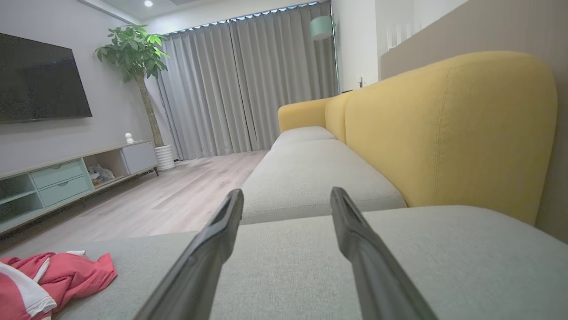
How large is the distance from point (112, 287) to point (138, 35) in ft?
11.84

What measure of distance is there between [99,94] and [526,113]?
140.30 inches

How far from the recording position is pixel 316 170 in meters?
0.82

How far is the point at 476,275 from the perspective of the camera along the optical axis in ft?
0.86

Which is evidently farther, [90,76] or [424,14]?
[90,76]

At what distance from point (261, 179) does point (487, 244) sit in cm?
66.2

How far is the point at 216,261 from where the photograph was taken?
7.6cm

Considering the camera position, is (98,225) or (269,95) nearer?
(98,225)

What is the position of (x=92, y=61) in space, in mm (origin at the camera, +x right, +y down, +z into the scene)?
(-2271, -1382, 2493)

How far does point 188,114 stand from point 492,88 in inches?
156.85

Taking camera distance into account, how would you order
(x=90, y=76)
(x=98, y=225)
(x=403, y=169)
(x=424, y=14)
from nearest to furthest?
(x=403, y=169) < (x=424, y=14) < (x=98, y=225) < (x=90, y=76)

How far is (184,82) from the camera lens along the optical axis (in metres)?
3.60

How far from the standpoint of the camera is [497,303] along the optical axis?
222mm

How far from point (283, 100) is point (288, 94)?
0.374 ft

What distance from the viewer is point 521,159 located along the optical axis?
1.624 feet

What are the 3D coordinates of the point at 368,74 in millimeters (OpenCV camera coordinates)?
(724, -891, 1868)

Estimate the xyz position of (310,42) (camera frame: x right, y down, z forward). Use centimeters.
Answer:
(39.7, -206.3, 331.4)

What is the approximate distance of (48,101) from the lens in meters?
1.93

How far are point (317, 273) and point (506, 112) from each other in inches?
22.02

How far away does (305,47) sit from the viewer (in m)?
3.34

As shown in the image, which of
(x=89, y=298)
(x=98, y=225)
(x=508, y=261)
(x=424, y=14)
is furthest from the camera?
(x=98, y=225)

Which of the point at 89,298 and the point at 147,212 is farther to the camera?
the point at 147,212

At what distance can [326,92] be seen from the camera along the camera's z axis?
3.50m
